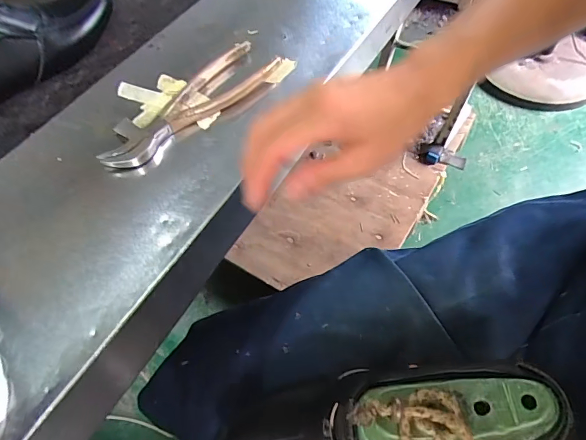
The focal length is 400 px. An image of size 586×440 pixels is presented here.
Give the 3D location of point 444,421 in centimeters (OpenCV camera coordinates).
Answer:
(8.1, 10.9, 21.6)

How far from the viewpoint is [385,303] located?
1.261 feet

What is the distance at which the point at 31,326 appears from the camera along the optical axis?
0.965 ft

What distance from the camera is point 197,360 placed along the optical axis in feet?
1.358

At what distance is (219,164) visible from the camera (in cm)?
36.5

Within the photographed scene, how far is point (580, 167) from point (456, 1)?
0.937m

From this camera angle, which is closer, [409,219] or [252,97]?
[252,97]

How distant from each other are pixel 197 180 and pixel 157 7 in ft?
1.275

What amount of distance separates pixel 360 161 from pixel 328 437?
0.190 meters

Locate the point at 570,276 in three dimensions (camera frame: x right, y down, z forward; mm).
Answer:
(244, 49, 353)

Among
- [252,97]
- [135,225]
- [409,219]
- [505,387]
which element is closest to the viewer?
[505,387]

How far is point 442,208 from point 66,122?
1005 millimetres

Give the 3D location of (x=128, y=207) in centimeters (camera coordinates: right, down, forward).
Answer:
(-14.2, -1.1, 34.7)

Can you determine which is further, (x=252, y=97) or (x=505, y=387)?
(x=252, y=97)

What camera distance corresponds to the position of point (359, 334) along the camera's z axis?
380mm

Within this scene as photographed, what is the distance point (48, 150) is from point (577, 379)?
1.649 ft

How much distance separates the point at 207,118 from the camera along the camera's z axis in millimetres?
392

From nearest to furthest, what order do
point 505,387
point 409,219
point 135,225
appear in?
point 505,387
point 135,225
point 409,219

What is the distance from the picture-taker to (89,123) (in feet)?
1.352

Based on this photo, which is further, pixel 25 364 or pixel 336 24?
pixel 336 24

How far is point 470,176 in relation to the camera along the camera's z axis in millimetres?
1222

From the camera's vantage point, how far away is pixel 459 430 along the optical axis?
8.41 inches

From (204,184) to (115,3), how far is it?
1.425ft
